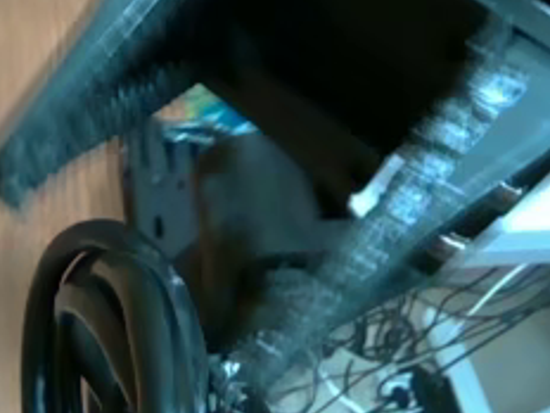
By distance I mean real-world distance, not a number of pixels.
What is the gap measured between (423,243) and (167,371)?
6.3 cm

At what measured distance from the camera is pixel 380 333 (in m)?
1.75

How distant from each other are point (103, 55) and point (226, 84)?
0.192 ft

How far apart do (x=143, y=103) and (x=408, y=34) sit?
0.189 feet

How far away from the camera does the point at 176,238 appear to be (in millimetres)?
477

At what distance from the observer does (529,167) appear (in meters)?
0.13

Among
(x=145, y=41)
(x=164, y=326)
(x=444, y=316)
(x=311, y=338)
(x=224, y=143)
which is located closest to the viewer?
(x=164, y=326)

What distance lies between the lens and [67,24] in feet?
1.88

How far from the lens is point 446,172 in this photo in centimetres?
13.1

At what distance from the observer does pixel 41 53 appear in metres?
0.54

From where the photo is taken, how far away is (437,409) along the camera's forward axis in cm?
172.0

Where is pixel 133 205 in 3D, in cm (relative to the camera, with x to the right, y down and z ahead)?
(-9.2, -0.1, 49.6)

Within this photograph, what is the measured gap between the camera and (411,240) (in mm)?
128

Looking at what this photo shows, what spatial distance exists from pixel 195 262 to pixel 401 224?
0.801 feet

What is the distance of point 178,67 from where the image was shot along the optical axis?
0.574 feet

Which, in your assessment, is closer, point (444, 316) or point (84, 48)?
point (84, 48)

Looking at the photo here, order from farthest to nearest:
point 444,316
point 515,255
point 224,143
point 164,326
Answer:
point 444,316 → point 515,255 → point 224,143 → point 164,326

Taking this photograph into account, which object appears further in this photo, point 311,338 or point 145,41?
point 145,41

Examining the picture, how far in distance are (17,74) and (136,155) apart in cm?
10.4

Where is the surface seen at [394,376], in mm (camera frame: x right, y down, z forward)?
(250, 360, 1716)

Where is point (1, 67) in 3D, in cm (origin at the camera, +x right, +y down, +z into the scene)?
(-19.2, -9.7, 51.8)

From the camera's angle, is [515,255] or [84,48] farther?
[515,255]

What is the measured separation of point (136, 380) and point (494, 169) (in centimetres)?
7.6
